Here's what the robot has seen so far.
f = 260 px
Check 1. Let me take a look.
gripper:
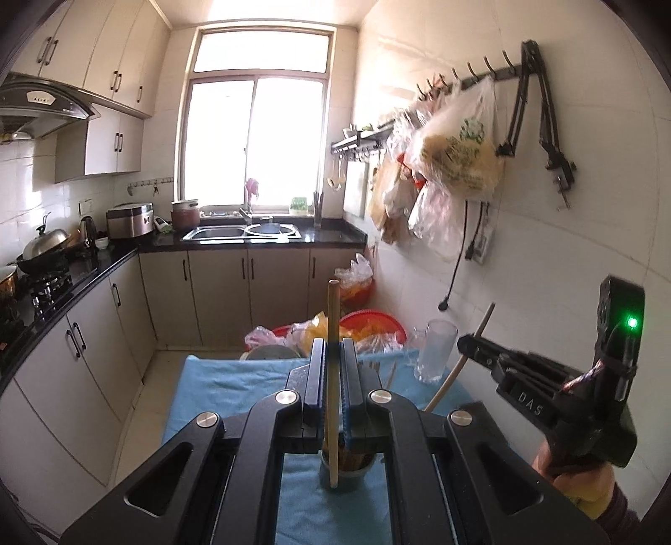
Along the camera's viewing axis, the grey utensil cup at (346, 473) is 0.28 metres out.
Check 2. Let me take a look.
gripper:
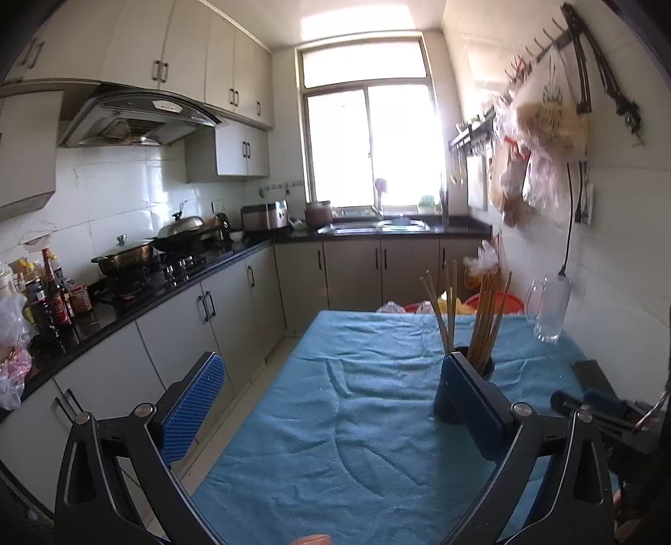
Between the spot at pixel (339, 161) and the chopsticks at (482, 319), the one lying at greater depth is the spot at pixel (339, 161).
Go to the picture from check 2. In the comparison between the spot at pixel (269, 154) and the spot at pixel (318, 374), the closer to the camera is the spot at pixel (318, 374).
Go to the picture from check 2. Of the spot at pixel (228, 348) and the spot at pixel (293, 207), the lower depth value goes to the spot at pixel (228, 348).
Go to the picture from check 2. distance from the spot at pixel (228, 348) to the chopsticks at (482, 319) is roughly 1.23 metres
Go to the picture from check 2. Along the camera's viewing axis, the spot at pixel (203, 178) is 1.48 metres out.
